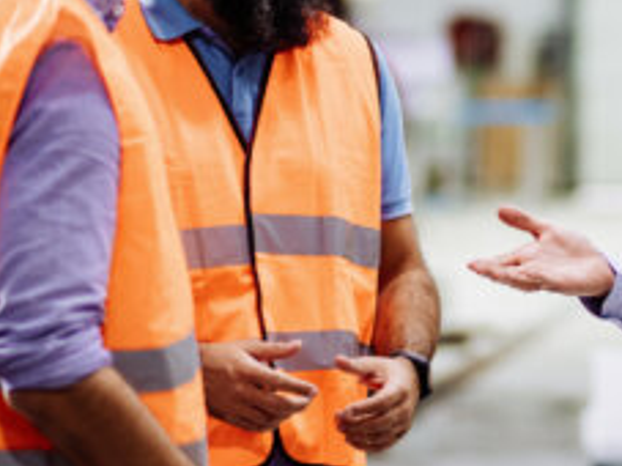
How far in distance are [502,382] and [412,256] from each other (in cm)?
737

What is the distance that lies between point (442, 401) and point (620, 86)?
1166 centimetres

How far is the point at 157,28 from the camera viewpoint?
2443mm

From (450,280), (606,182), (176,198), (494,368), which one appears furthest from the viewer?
(606,182)

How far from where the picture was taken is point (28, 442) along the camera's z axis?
1782 mm

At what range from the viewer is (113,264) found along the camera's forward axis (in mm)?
1763

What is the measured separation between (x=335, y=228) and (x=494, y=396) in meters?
7.15

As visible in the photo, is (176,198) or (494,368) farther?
(494,368)

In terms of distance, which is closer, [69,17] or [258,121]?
[69,17]

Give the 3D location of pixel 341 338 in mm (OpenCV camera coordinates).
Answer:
(37, 129, 2455)

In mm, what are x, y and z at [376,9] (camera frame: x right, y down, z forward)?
(696, -2378, 21313)

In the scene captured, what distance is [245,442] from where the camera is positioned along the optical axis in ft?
7.80

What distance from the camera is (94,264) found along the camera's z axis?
1.71 m

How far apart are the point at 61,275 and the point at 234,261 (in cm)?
69

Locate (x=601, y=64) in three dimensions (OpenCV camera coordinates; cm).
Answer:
(299, -175, 2046)

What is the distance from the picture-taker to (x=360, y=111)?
2494mm

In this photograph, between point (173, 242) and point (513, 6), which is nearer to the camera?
point (173, 242)

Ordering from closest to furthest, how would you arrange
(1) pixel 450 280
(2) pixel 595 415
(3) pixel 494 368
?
(2) pixel 595 415
(3) pixel 494 368
(1) pixel 450 280

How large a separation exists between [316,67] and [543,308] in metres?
10.5

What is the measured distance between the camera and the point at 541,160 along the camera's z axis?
20.5 metres

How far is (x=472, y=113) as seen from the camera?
67.8 ft

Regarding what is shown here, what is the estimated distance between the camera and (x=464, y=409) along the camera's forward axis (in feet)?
29.7

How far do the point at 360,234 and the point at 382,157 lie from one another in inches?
5.4
